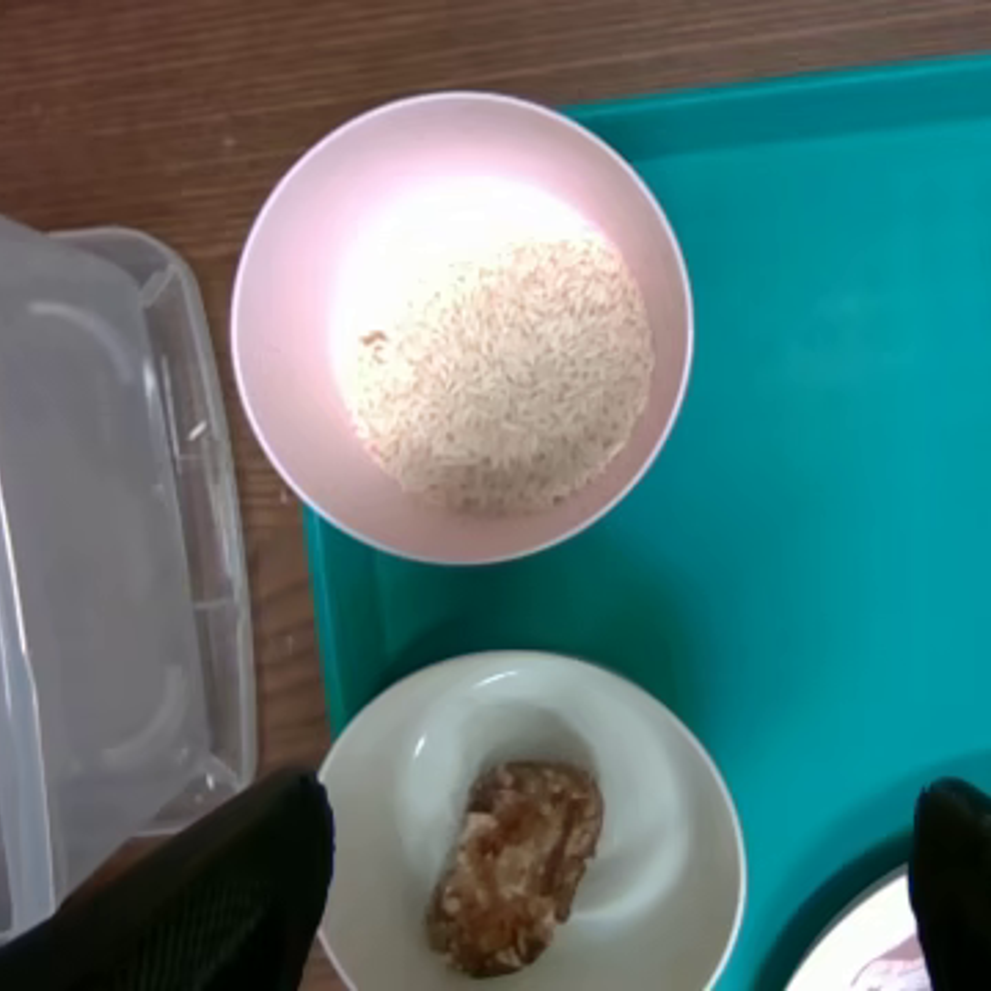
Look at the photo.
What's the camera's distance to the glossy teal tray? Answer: 272 mm.
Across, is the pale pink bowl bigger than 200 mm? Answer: No.
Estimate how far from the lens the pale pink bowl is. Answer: 233 mm.
